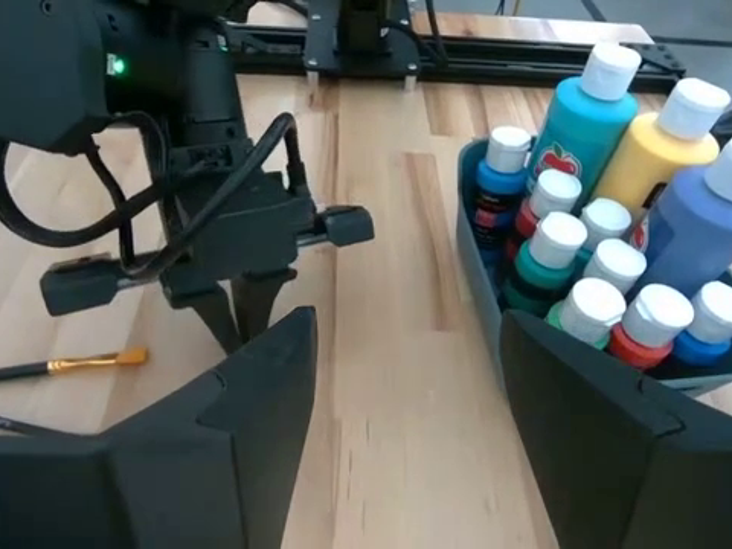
**Question:** Find the distance between the teal tray at (x=711, y=359) and the camera.
**Answer:** 26.1 cm

**Question:** The spot at pixel (x=601, y=374) — depth?
**Answer:** 7.3 cm

**Question:** Of the two, the spot at pixel (x=627, y=35) and the spot at pixel (x=633, y=392), which one is farther back?
**Answer:** the spot at pixel (x=627, y=35)

**Question:** Which is the far one, the spot at pixel (x=298, y=124) or the spot at pixel (x=200, y=64)?
**Answer:** the spot at pixel (x=298, y=124)

